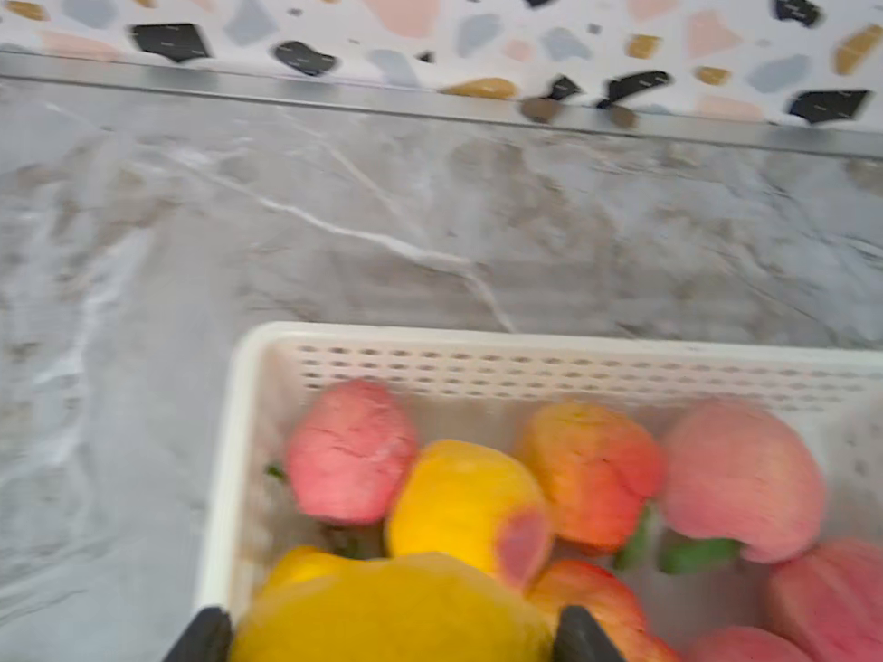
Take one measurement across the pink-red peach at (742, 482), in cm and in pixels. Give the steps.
Real size: about 6.0 cm
Edges: (722, 537), (768, 413)
Size in the image = sqrt((768 - 722)^2 + (537 - 413)^2) = 132 px
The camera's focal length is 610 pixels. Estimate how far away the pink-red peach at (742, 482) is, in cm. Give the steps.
Depth = focal length * real size / size in the image = 610 * 6.0 / 132 = 27.7 cm
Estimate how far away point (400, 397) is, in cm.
33.0
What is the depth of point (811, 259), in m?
0.410
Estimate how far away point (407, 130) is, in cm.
43.6
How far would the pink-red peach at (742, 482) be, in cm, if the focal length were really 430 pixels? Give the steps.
Depth = focal length * real size / size in the image = 430 * 6.0 / 132 = 19.5 cm
